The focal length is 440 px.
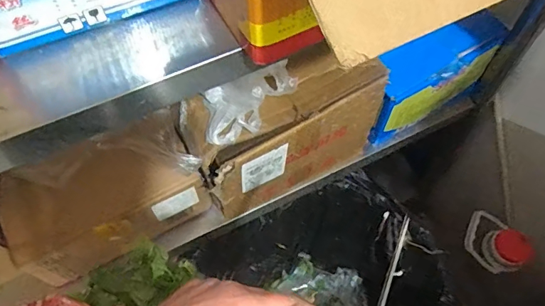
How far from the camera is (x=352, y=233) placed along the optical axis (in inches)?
44.06

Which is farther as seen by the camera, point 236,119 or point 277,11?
point 236,119

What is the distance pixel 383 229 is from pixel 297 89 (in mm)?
416

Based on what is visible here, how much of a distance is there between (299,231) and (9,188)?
64.7cm

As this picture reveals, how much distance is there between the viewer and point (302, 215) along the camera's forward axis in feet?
3.451

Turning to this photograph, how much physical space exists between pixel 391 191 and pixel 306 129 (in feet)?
2.246

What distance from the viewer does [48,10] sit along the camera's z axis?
42.0cm

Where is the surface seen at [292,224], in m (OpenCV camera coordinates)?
(0.047, 0.172, 1.055)

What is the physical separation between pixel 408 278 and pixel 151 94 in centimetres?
68.9

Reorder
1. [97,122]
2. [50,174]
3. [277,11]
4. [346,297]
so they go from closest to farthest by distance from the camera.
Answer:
[277,11], [97,122], [50,174], [346,297]

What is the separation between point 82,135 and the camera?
1.469 feet

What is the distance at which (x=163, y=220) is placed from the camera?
75.7 centimetres

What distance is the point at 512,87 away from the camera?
0.944 metres

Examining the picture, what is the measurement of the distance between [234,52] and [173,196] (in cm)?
32.8

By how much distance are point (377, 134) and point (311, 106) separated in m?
0.210

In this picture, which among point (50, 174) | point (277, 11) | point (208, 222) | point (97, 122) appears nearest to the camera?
point (277, 11)

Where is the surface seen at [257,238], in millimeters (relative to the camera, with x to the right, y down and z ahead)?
(-34, 195, 1010)

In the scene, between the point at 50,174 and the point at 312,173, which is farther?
the point at 312,173

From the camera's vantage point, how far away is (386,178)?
1.262 m

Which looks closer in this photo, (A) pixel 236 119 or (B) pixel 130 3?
(B) pixel 130 3

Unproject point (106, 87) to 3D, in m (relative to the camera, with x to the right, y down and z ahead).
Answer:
(-0.161, -0.064, 0.426)

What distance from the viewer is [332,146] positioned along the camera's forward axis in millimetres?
775

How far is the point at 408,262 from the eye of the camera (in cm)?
92.2
